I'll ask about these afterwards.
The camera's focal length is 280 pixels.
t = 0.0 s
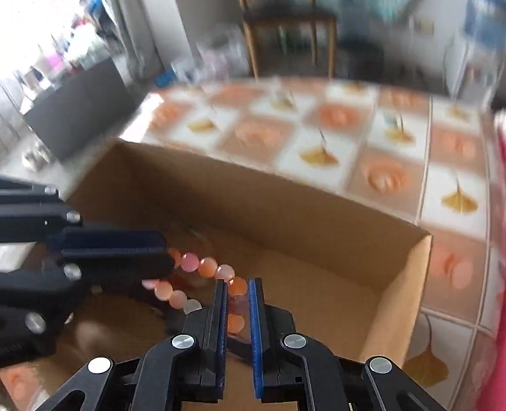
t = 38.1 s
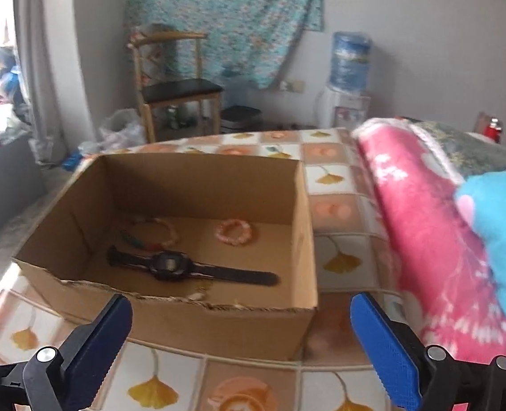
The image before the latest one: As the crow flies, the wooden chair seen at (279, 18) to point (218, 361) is 112.6 cm.
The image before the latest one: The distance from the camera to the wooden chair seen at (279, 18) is 88.1 cm.
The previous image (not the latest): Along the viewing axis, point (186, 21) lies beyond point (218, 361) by 114.8 cm.
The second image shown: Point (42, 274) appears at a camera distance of 19.0 cm.
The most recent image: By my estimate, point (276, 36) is 152.6 cm from the camera.
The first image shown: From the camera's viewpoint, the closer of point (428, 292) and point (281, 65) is point (428, 292).
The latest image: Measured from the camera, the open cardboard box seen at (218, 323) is 19.5 cm away.
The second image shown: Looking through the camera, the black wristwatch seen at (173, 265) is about 31.6 cm away.
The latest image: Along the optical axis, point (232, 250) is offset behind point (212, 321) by 16.5 cm.
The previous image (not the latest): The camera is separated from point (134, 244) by 13.2 cm.
